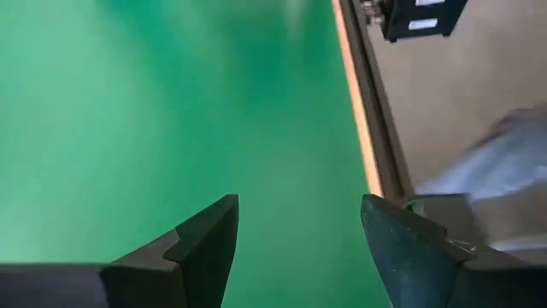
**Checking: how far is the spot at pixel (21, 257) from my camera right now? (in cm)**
19 cm.

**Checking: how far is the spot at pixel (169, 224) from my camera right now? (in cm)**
19 cm.

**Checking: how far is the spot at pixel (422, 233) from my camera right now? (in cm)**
7 cm.

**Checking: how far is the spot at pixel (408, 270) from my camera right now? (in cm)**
7 cm.

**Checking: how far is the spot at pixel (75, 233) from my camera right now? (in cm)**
19 cm.

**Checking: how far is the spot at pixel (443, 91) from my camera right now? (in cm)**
117 cm.

